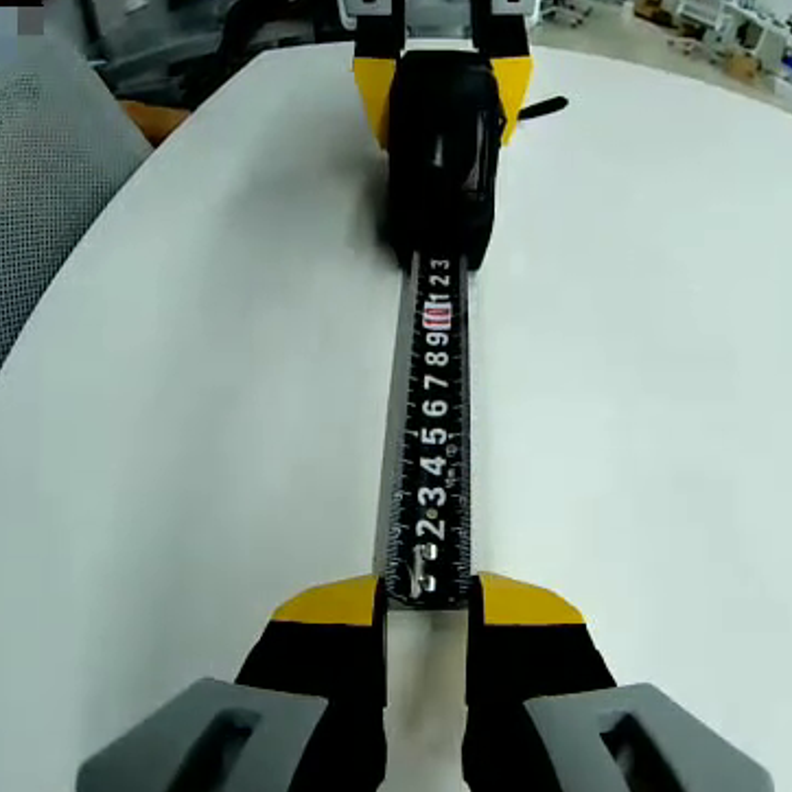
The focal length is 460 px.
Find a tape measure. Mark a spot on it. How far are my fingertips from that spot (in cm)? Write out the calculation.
Where the fingertips would meet: pixel (445, 562), depth ≈ 12.5 cm
Tape measure: pixel (432, 526), depth ≈ 12.5 cm
Forward = object depth − fingertip depth = 12.5 − 12.5 = 0.0 cm
Right of the fingertips ≈ -0.4 cm
Down from the fingertips ≈ -1.2 cm
Straight-line distance = √(forward² + right² + down²) = √(0.0² + (-0.4)² + (-1.2)²) = 1.3 cm
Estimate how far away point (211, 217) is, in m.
0.234
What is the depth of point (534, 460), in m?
0.154
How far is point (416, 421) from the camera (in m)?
0.148
